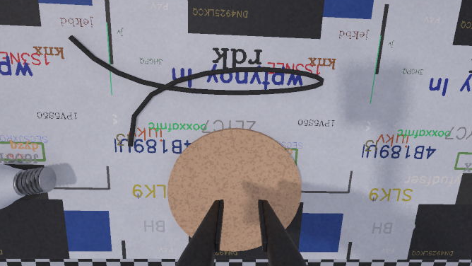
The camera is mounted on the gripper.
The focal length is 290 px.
Which direction and how far sideways to align the fingertips with the bulb located at (5, 185)?
Options: left 0.15 m | right 0.15 m
left 0.15 m
Side of point (200, 101) with respect to the end effector: left or right?
Options: right | left
left
to point at point (263, 6) how must the gripper move in left right and up down
Options: right 0.01 m, then up 0.11 m | right 0.01 m, then down 0.11 m
right 0.01 m, then up 0.11 m
How far forward, along the gripper's axis, is the coaster located at (236, 180) from the tips of the jaws?
0.04 m
